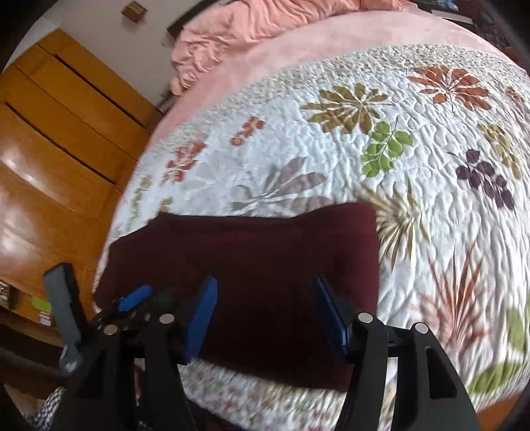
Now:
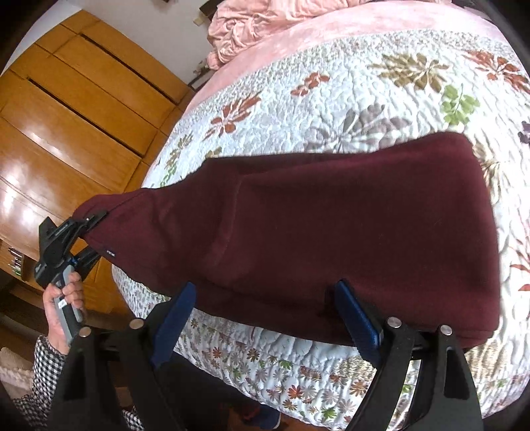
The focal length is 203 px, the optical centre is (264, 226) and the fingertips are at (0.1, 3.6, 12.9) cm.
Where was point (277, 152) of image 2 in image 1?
[210, 211]
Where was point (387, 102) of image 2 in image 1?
[309, 154]
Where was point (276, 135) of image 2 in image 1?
[212, 191]
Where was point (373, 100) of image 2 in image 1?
[296, 152]
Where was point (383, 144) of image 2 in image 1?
[295, 205]
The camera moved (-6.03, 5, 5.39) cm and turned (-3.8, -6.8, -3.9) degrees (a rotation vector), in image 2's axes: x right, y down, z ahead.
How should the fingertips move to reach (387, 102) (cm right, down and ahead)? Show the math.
Same point in image 1: (309, 154)
Lens distortion: too large to triangulate
Depth ≈ 18.9 cm
Right of the camera ≈ 15.8 cm
Down from the camera ≈ -15.9 cm
Offset = (right, down, depth) - fingertips = (15.8, -15.9, 18.9) - (0.1, 3.6, 12.9) = (15.7, -19.5, 6.0) cm
Would the fingertips close on that exact spot? no
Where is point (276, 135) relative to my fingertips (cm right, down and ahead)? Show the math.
Same point in image 1: (212, 191)
Lens distortion: too large to triangulate
Depth ≈ 28.2 cm
Right of the camera ≈ 1.8 cm
Down from the camera ≈ -13.6 cm
Offset = (right, down, depth) - fingertips = (1.8, -13.6, 28.2) - (0.1, 3.6, 12.9) = (1.7, -17.2, 15.3) cm
Would the fingertips close on that exact spot? no
